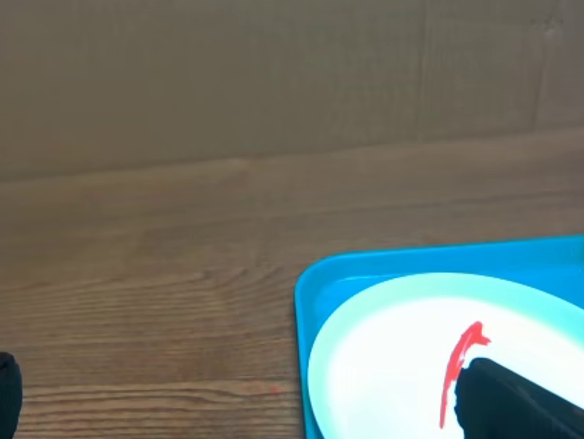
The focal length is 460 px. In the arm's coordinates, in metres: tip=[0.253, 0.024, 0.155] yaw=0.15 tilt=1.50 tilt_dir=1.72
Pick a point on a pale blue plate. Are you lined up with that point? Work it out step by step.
Pale blue plate: at (405, 371)
Going straight down, the gripper lands: below the picture
Error right in the picture ≈ 0.086 m
Error up in the picture ≈ 0.131 m
Picture right, in the arm's axes = (cos(yaw), sin(yaw)) = (cos(0.15), sin(0.15)) = (0.989, 0.149)
Picture up, in the arm's axes = (-sin(yaw), cos(yaw)) = (-0.149, 0.989)
Move = error right * picture right + error up * picture up = 0.086 * (0.989, 0.149) + 0.131 * (-0.149, 0.989) = (0.066, 0.142) m
Goal = tip + move = (0.253, 0.024) + (0.066, 0.142) = (0.319, 0.166) m
Length of the move = sqrt(0.066^2 + 0.142^2) = 0.157 m
Lined up (within 0.02 m)? 0.157 >= 0.02, so no
